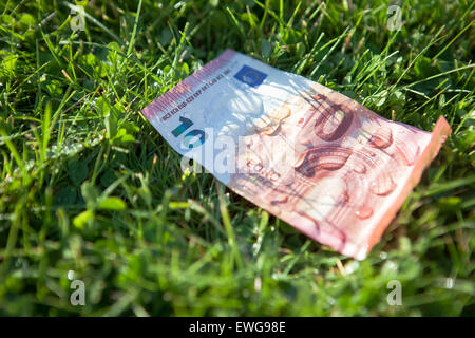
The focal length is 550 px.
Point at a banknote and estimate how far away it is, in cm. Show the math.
Pixel: (297, 149)
Edge pixels: (159, 96), (406, 193)
Span in pixels = sqrt((406 - 159)^2 + (193 - 96)^2) = 265 px
Physical span: about 11.0 cm
Distance from the camera = focal length * physical span / span in pixels = 550 * 11.0 / 265 = 22.8 cm
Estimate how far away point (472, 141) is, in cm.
21.4
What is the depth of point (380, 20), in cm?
25.3
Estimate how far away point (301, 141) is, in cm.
23.1
